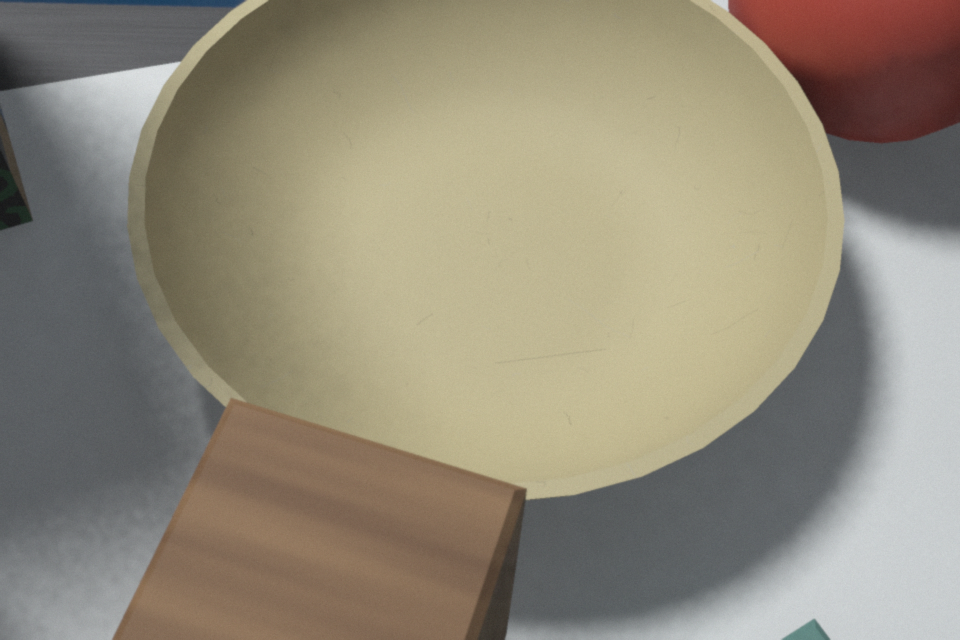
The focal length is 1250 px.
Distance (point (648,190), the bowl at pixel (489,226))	3.4 centimetres
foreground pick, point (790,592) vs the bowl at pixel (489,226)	Point (790,592)
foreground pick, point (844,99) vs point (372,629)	Point (372,629)
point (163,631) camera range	14.9 centimetres
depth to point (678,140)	26.0 centimetres
